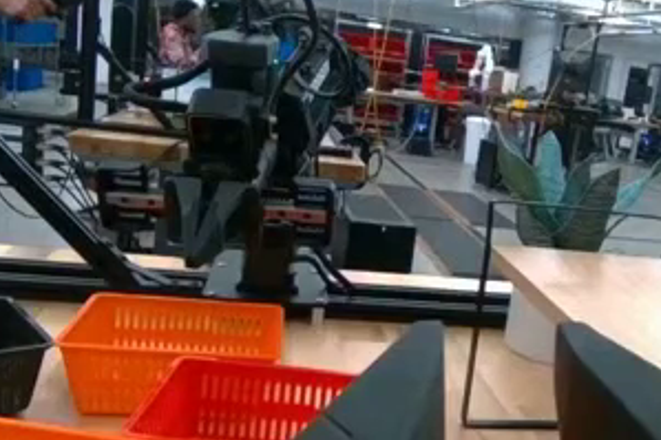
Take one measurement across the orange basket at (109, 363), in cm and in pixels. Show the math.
Actual span: about 17.2 cm
Opposite edges: (63, 354), (279, 354)
Span in pixels = 279 - 63 = 216 px
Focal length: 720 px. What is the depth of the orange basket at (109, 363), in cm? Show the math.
Distance from the camera = focal length * actual span / span in pixels = 720 * 17.2 / 216 = 57.3 cm
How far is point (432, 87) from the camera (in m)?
4.36
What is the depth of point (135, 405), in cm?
53.5
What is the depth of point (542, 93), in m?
4.29
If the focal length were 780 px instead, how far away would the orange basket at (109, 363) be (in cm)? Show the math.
Distance from the camera = focal length * actual span / span in pixels = 780 * 17.2 / 216 = 62.1 cm
